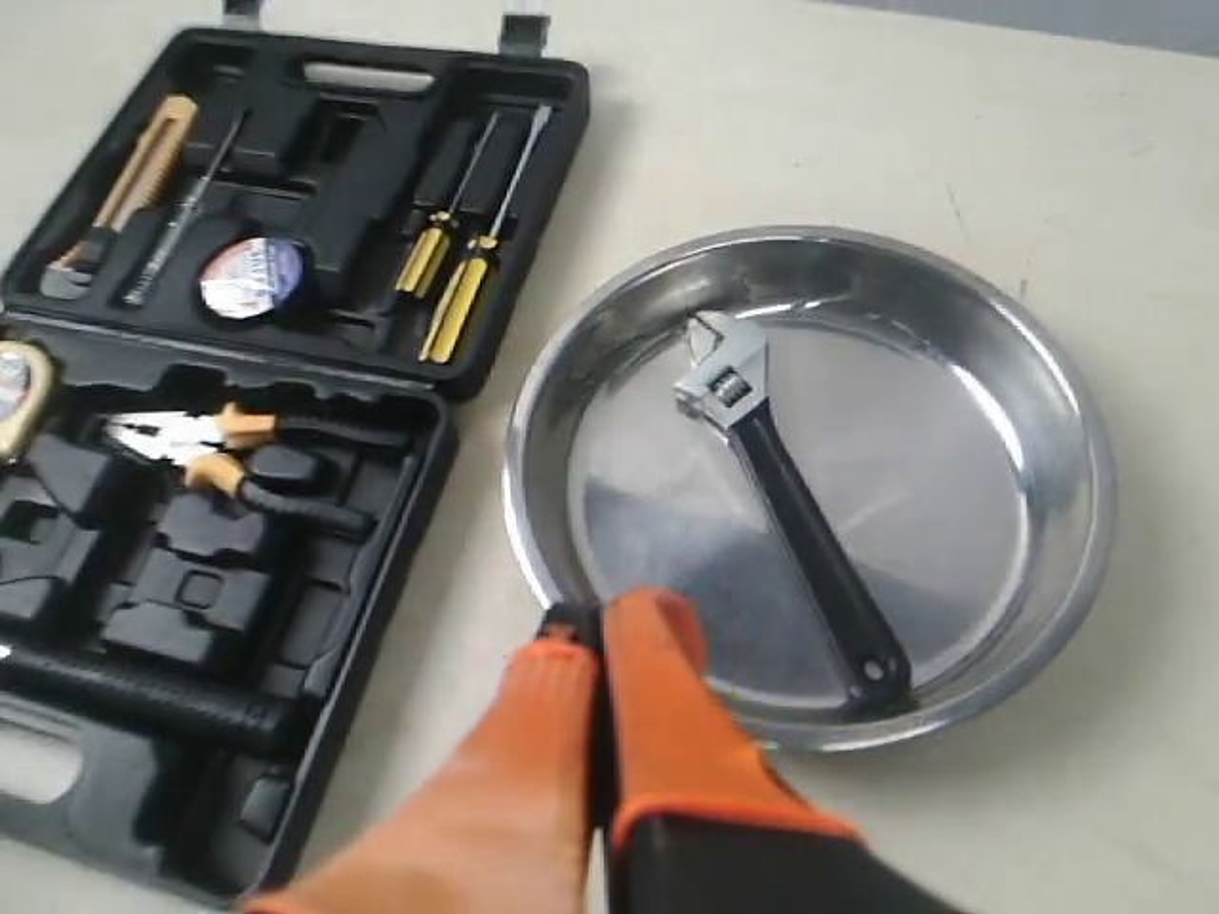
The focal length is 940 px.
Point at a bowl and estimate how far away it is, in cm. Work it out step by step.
Pixel: (1065, 572)
Endpoints: (569, 321), (1072, 635)
Span in pixels = sqrt((1072 - 569)**2 + (635 - 321)**2) = 593 px
Actual span ~ 23.6 cm
Distance from the camera = focal length * actual span / span in pixels = 940 * 23.6 / 593 = 37.4 cm
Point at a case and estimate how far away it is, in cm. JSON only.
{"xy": [383, 553], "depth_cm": 39.4}
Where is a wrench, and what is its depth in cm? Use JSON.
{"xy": [793, 505], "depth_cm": 39.6}
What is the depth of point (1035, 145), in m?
0.489
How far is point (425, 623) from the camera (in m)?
0.402
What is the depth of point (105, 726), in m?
0.378
